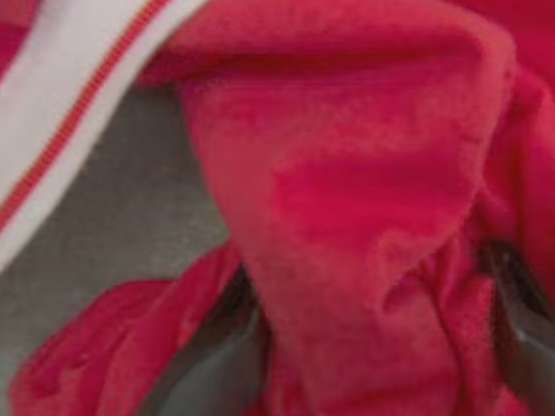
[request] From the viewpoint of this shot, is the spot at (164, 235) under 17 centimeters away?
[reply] Yes.
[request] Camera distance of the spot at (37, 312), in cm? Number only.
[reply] 13.1
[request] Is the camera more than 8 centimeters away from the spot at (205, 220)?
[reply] Yes.
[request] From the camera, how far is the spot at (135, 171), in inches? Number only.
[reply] 5.4
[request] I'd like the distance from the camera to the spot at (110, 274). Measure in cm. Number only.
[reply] 13.2
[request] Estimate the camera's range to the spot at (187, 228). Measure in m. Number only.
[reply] 0.134
